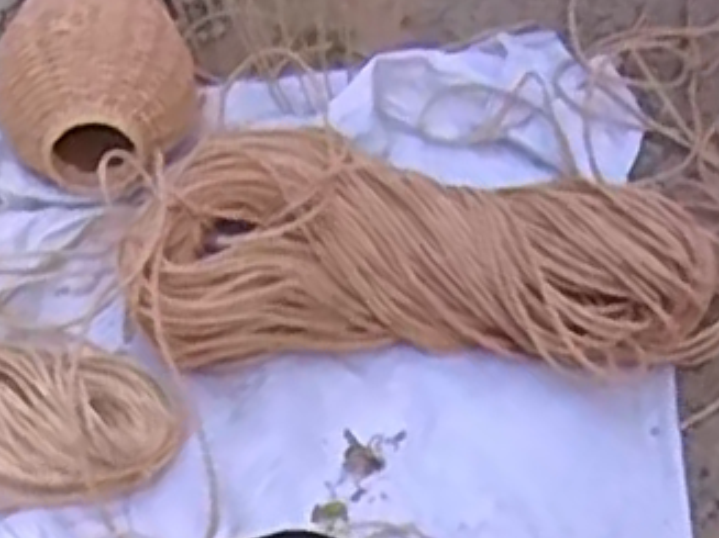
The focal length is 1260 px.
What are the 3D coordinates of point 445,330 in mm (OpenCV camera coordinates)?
(71, 51, 1045)

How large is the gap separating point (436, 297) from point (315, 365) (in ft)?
0.39

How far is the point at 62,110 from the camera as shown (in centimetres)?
113.4

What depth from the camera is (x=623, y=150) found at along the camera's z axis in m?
1.24

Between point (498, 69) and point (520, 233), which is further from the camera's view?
point (498, 69)

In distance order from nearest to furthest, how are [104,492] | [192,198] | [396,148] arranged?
[104,492] → [192,198] → [396,148]

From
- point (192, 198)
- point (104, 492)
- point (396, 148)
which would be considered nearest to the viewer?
point (104, 492)

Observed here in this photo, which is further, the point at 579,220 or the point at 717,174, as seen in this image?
the point at 717,174

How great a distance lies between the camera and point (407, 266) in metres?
1.04

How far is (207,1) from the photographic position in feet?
4.29

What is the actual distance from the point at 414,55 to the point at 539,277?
14.50 inches

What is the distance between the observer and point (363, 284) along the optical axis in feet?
3.46

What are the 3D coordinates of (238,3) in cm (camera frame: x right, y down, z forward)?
(-12.3, -27.1, 127.8)

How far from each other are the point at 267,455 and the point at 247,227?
0.666ft

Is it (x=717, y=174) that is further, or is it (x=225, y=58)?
(x=225, y=58)

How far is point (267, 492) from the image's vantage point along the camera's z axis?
102.0cm

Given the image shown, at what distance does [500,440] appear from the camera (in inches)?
40.05

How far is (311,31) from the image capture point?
4.248ft

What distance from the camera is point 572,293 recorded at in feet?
3.26

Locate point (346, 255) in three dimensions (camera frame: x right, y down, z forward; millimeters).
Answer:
(-11, -11, 1059)

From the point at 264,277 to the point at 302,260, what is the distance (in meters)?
0.04

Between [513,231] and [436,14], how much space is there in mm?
465

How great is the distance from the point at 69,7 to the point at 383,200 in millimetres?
353
